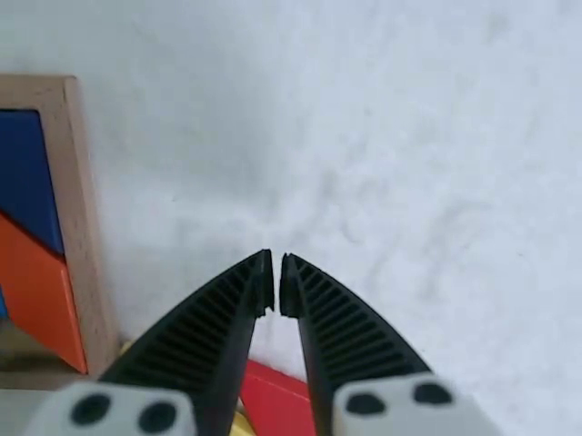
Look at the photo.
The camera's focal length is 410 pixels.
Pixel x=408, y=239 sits 149 mm from the camera.
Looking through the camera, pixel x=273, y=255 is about 152 mm away.
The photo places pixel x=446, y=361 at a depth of 166 mm.
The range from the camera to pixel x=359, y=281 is 155 mm.
